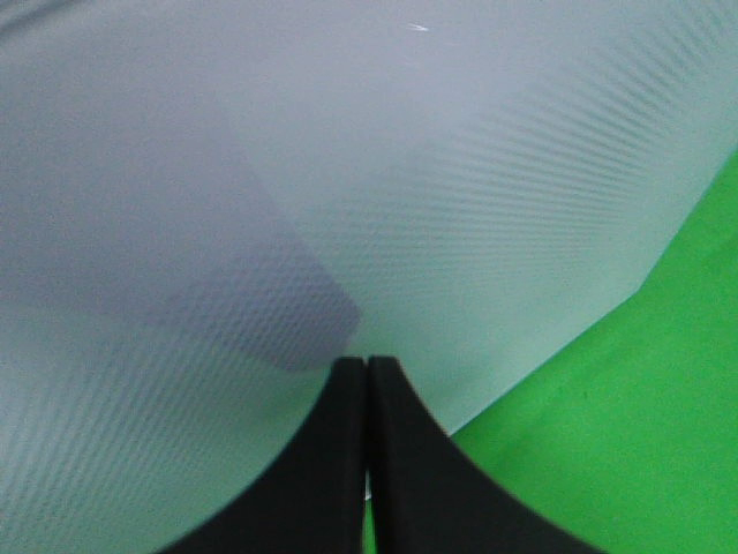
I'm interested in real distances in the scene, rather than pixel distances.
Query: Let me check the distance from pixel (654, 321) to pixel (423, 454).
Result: 0.233 m
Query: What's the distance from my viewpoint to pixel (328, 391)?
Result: 0.100 m
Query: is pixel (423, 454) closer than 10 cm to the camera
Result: Yes
